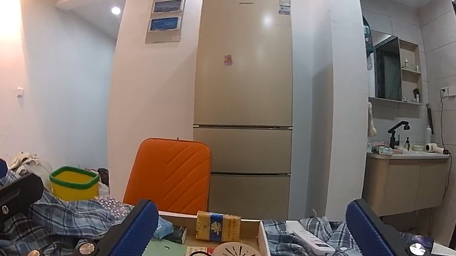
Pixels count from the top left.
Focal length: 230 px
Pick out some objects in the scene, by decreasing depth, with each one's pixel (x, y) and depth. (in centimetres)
- white hair dryer: [432, 147], 141.6 cm
- orange chair: [174, 175], 73.9 cm
- yellow green basket: [68, 183], 39.3 cm

